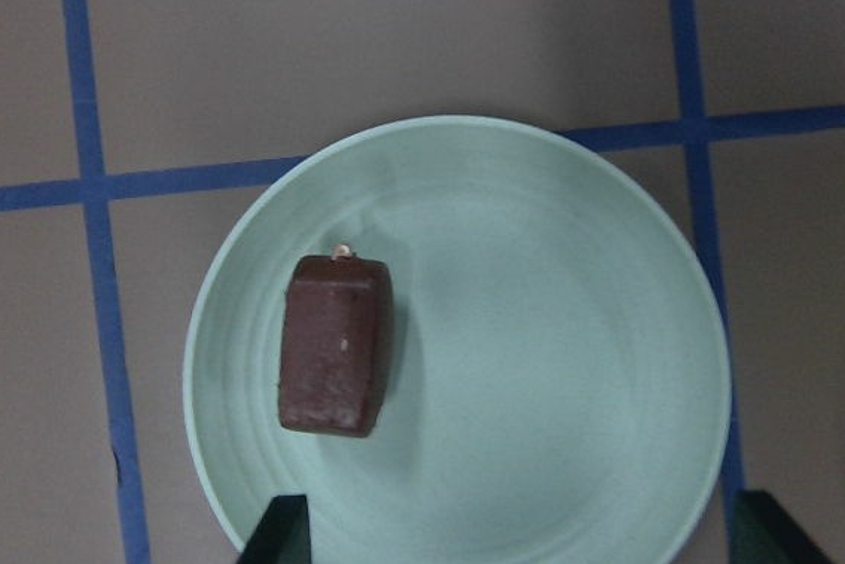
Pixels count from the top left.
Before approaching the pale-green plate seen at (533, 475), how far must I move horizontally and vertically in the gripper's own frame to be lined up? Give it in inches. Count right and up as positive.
[0.6, -1.5]
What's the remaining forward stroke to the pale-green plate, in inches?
4.3
